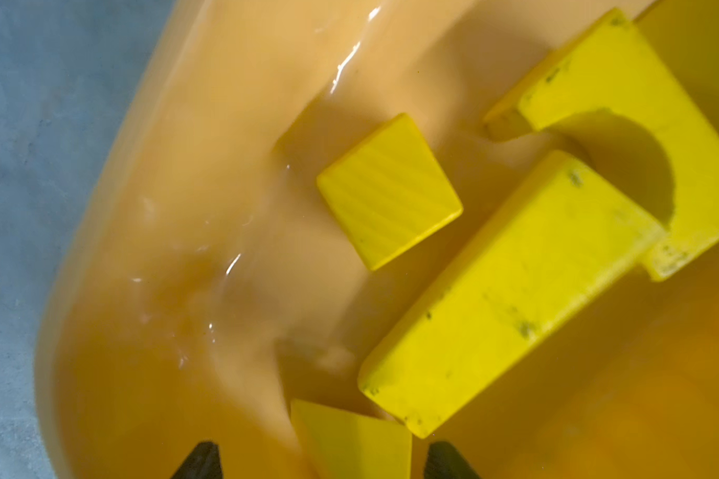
[request] Would a person facing the camera see the cube near (389, 190) to the left of the yellow bar?
[reply] No
[request] When the yellow bar is spotted before the cube near (389, 190) during a straight side-to-side glance across the photo, toward which side, right or left, is the glance moving?
[reply] Left
[request] If you crop this photo a little at a time from the bottom edge, which of the cube near (389, 190) or the yellow bar gets cut off first?
[reply] The yellow bar
